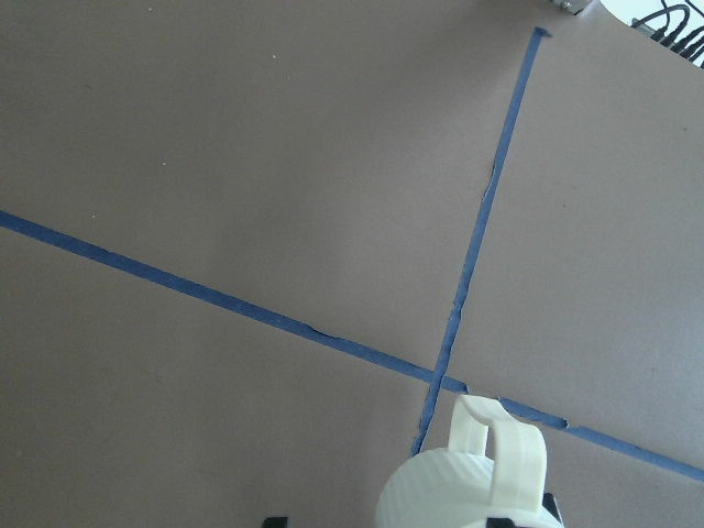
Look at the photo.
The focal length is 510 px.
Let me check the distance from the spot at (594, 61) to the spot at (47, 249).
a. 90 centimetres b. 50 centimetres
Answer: b
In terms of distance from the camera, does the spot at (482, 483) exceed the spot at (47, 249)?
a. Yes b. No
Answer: b
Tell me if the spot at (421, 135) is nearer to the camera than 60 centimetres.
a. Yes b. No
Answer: a
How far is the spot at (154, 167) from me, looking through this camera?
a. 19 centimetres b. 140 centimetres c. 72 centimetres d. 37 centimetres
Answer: d
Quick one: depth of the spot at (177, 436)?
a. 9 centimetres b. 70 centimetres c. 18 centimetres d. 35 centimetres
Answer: d
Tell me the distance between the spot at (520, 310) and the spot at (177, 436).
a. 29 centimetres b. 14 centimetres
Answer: a
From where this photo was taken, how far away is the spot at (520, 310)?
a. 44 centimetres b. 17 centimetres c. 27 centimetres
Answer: a
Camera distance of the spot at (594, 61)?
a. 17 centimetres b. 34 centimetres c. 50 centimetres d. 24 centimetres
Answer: c
